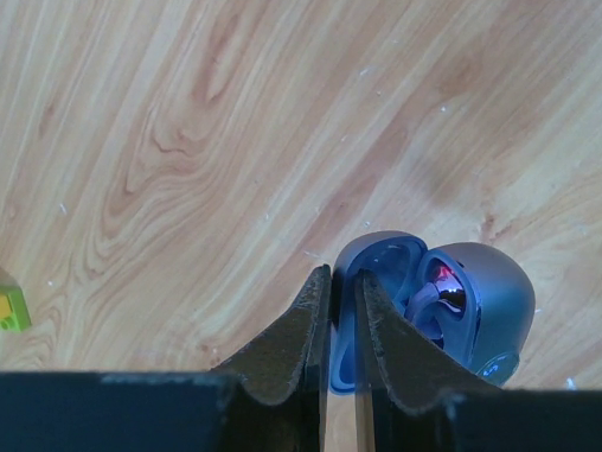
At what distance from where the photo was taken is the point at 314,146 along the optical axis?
0.847 feet

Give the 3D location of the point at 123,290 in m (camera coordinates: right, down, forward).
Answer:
(-0.116, 0.042, 0.350)

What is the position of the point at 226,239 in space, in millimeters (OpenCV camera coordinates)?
(-42, 7, 300)

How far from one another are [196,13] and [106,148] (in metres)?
0.103

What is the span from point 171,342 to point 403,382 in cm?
29.8

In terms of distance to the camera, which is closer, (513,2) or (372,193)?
(513,2)

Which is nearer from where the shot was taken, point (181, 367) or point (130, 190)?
point (130, 190)

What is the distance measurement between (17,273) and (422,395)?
391mm

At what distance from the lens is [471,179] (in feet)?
0.757

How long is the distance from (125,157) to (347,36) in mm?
154

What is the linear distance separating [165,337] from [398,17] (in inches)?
9.74

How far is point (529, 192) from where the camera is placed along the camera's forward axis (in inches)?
8.73

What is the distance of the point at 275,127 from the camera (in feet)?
0.866

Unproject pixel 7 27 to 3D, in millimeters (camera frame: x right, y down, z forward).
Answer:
(-172, -117, 315)

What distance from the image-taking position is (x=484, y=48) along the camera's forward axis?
8.27 inches

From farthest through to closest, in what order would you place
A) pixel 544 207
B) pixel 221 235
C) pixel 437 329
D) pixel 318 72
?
1. pixel 221 235
2. pixel 318 72
3. pixel 544 207
4. pixel 437 329

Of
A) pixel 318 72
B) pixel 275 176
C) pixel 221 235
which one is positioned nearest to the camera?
pixel 318 72

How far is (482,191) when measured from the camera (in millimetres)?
230

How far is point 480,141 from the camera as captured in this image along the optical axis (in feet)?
0.733

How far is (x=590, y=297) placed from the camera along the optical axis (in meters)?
0.225

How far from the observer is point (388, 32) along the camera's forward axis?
0.225 m

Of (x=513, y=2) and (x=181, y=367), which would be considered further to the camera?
(x=181, y=367)

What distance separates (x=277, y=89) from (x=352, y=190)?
0.062 meters
